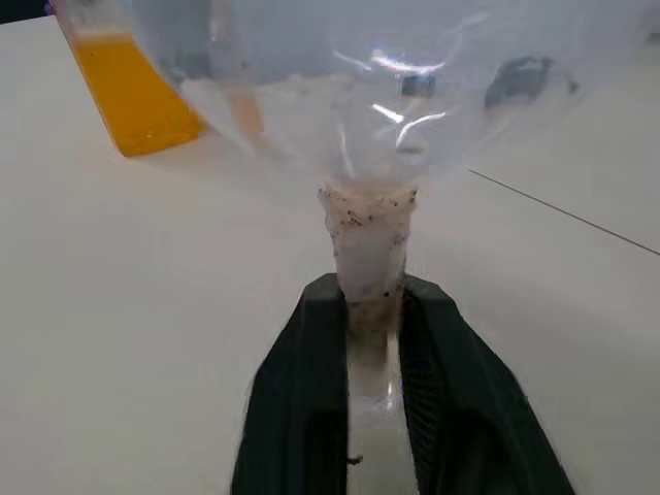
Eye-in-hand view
Could you estimate how far the spot at column 415, row 431 is from the camera?
(A) 2 centimetres
(B) 4 centimetres
(C) 1 centimetre
(D) 8 centimetres
Answer: (D) 8 centimetres
The spot at column 397, row 289 from the spot at column 415, row 431, distance? A rough figure will do.
Answer: 3 centimetres
What's the camera's distance to the spot at column 509, row 187?
(A) 20 centimetres
(B) 5 centimetres
(C) 10 centimetres
Answer: (A) 20 centimetres
depth from camera for the spot at column 400, row 237
(A) 2 centimetres
(B) 16 centimetres
(C) 4 centimetres
(D) 7 centimetres
Answer: (D) 7 centimetres
Is the spot at column 612, row 225 or is the spot at column 397, row 289 the farther one from the camera?
(A) the spot at column 397, row 289
(B) the spot at column 612, row 225
Answer: (B) the spot at column 612, row 225
Depth of the spot at column 357, row 308 from the viewer?
(A) 8 centimetres
(B) 4 centimetres
(C) 17 centimetres
Answer: (A) 8 centimetres
